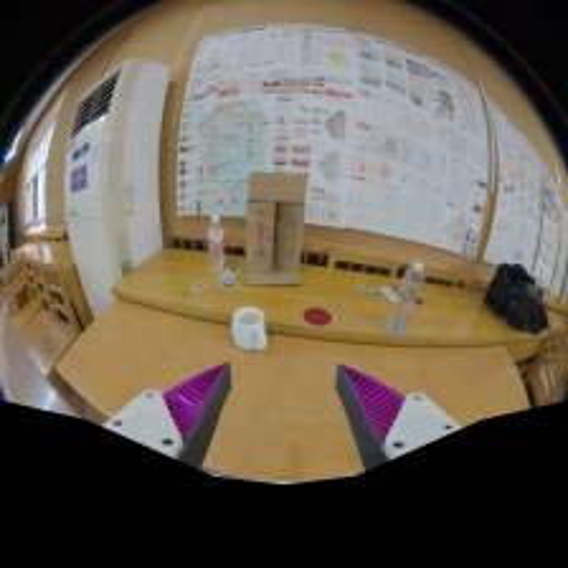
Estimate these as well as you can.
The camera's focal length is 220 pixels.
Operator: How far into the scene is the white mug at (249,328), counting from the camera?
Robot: 0.552 m
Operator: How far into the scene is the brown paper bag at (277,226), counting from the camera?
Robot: 0.862 m
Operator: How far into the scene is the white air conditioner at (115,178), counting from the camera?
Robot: 0.609 m
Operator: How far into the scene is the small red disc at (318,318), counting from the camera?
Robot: 0.685 m
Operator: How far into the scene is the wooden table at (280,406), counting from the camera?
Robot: 0.449 m
